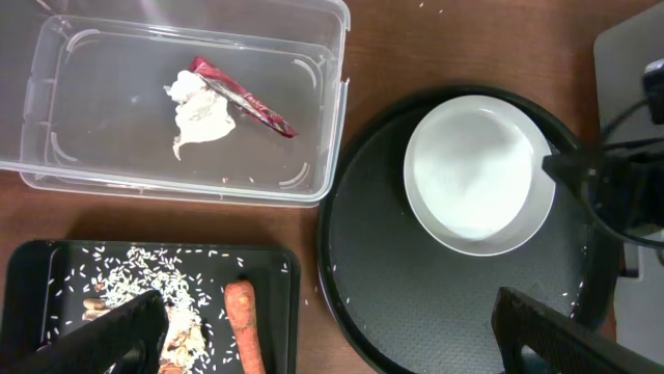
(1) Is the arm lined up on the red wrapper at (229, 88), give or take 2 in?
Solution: No.
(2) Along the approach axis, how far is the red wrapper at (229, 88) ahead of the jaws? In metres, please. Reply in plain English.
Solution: Ignoring sideways offset, the red wrapper at (229, 88) is ahead of the fingertips along the approach axis by 0.291 m.
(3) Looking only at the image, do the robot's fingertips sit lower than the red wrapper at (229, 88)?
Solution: Yes.
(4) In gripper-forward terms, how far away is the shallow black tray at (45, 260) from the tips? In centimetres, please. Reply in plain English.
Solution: Moving straight along its axis, the tool tip reaches the level of the shallow black tray at (45, 260) after 19.9 cm.
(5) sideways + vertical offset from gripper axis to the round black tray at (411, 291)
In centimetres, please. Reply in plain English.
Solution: The sideways and vertical offset from the gripper's axis to the round black tray at (411, 291) is 9.1 cm to the right and 20.6 cm down.
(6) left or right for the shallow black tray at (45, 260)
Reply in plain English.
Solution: Relative to my fingers, the shallow black tray at (45, 260) is on my left.
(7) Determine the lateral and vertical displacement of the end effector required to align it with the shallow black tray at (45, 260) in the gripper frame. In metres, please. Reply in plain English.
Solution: To line the gripper up with the shallow black tray at (45, 260) in its own frame, it should move 0.291 m to the left and 0.143 m down.
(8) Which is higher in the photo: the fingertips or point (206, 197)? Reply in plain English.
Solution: In the photo, point (206, 197) appears higher than the fingertips.
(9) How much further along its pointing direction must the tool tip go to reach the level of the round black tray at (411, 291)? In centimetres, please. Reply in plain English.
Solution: Along the tool axis, the round black tray at (411, 291) sits beyond the tool tip by 22.5 cm.
